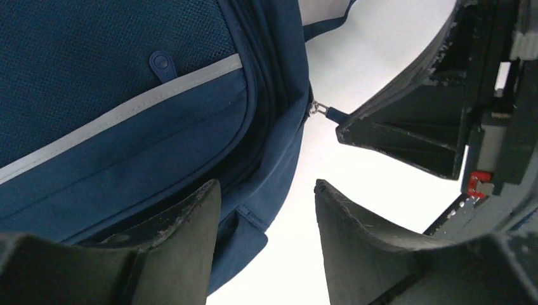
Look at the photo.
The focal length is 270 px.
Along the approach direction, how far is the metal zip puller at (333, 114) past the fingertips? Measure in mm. 67 mm
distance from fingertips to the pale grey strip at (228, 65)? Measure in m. 0.081 m
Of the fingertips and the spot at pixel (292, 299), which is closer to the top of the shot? the fingertips
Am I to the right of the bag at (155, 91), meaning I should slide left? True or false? true
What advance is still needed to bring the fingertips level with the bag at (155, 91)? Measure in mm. 53 mm
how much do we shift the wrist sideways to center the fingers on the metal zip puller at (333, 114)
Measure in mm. 48 mm to the right
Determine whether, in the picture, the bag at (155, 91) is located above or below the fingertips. above
